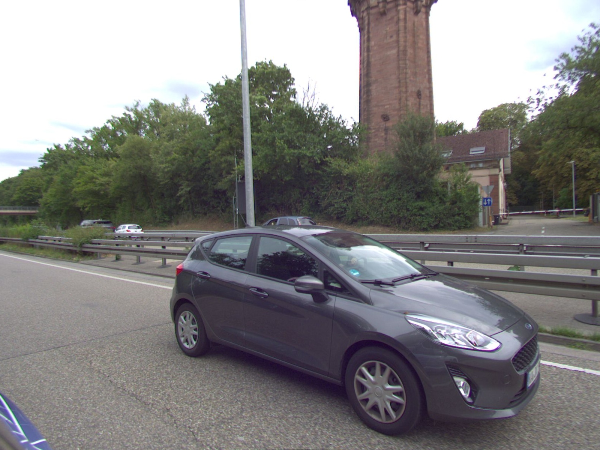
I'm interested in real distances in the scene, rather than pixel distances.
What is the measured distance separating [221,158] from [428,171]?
18604mm

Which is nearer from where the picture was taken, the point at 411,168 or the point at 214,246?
the point at 214,246

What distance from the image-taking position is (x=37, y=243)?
23133mm

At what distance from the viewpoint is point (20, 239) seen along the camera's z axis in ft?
94.2

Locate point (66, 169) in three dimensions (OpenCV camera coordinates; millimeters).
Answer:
(-41045, -9499, 66262)

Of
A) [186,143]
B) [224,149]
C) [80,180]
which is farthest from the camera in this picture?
[80,180]

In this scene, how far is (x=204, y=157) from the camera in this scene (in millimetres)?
37018

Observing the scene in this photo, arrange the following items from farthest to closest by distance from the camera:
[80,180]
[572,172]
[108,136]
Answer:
[108,136]
[80,180]
[572,172]

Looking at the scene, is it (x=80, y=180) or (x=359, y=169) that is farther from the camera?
(x=80, y=180)

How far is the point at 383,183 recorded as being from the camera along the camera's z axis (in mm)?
26084

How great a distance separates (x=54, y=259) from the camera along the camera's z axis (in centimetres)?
1483

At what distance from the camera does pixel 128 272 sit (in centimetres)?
1049

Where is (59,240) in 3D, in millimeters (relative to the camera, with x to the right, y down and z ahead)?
(-12668, 794, 19881)

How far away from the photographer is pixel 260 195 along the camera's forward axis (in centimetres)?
3958

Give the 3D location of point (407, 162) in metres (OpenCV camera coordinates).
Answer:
(6.97, -3.92, 24.02)

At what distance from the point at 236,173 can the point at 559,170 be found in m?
44.3

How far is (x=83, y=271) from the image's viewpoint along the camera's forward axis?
35.0ft

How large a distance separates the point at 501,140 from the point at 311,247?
4379cm

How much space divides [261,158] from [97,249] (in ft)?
54.1

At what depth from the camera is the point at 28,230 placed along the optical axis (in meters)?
25.1

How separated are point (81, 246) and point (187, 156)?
26627 millimetres

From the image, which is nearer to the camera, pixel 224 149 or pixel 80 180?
pixel 224 149

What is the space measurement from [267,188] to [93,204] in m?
43.4
